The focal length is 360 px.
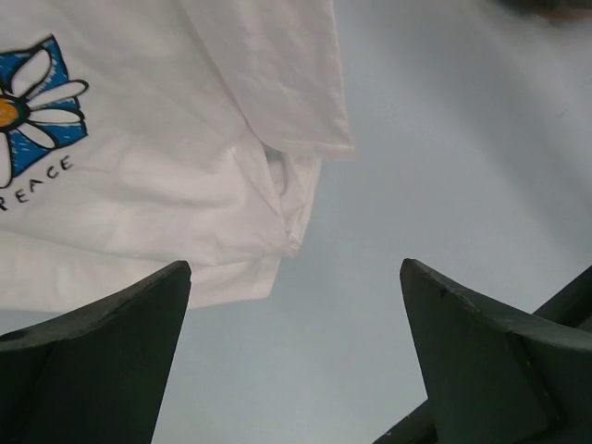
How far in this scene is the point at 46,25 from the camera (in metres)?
0.16

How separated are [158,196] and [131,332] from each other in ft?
0.75

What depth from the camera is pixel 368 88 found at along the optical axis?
440 mm

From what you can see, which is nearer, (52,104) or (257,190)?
(52,104)

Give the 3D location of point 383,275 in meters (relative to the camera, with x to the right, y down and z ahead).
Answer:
(0.097, 0.058, 0.415)

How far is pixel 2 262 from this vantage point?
283mm

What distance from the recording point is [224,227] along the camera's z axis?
0.36 meters

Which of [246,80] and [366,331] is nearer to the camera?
[246,80]

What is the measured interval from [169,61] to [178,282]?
13.6 cm

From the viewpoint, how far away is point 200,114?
10.15 inches

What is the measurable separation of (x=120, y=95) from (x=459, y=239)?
1.223ft

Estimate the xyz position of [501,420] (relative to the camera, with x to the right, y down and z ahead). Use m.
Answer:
(0.044, 0.042, 0.078)

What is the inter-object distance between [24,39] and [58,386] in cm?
16.8

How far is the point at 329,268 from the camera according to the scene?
414 mm

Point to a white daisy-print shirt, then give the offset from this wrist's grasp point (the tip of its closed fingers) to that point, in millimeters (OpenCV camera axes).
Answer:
(139, 167), offset (-121, -62, 127)

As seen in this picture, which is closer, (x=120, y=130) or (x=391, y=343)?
(x=120, y=130)

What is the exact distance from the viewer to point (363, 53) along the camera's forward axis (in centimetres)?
44.4

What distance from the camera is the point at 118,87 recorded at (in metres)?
0.21
